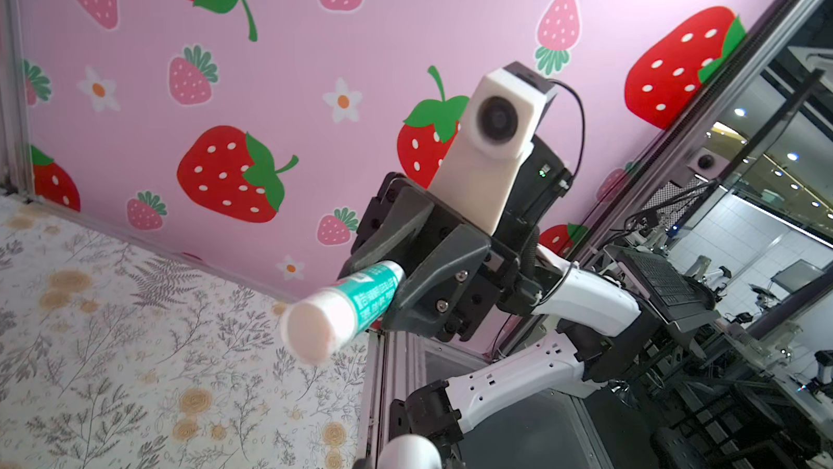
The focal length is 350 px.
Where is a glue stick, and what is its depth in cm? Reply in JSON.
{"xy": [324, 321], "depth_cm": 10.8}
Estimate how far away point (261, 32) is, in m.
0.51
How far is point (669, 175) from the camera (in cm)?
62.4
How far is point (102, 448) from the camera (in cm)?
39.3
